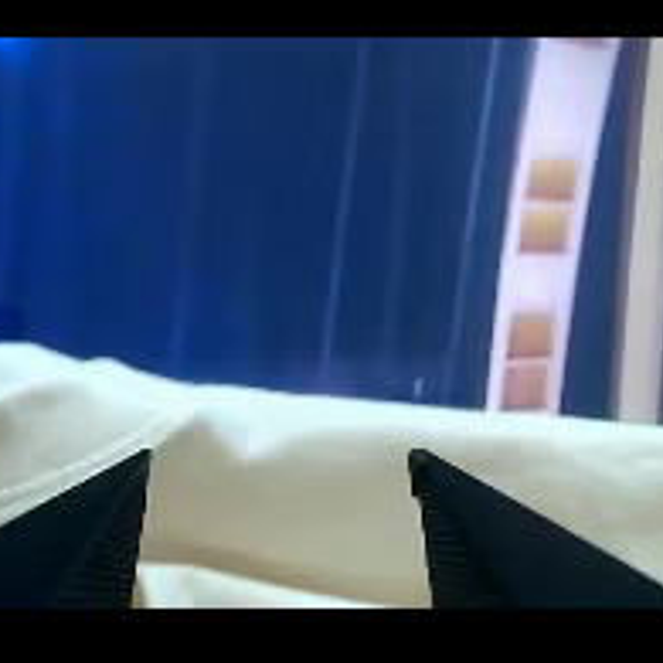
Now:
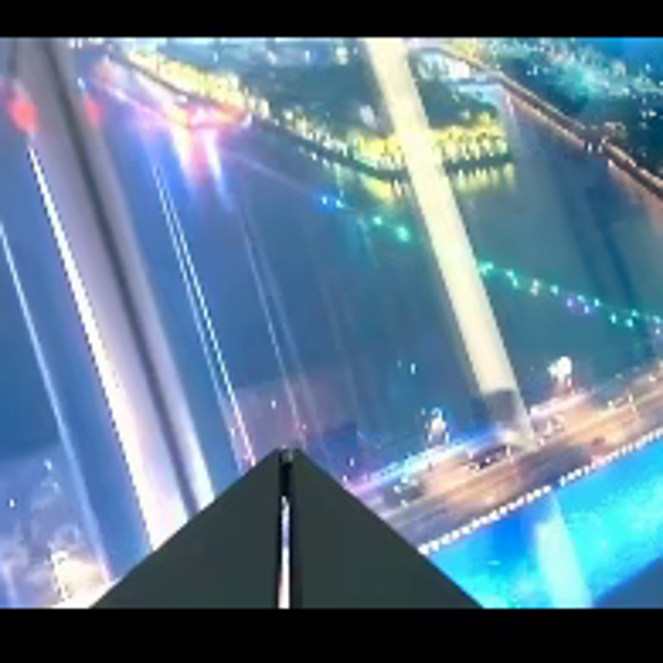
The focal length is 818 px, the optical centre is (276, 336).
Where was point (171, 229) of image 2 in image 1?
out of view
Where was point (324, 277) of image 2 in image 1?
out of view
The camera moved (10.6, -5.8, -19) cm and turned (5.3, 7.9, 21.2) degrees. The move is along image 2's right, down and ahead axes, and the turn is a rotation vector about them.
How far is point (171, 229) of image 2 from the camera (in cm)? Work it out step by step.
Same point in image 1: out of view, so can't triangulate
Depth by eye ≈ 50.6 cm
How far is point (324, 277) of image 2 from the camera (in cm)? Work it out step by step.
Same point in image 1: out of view, so can't triangulate
Depth by eye ≈ 54.5 cm
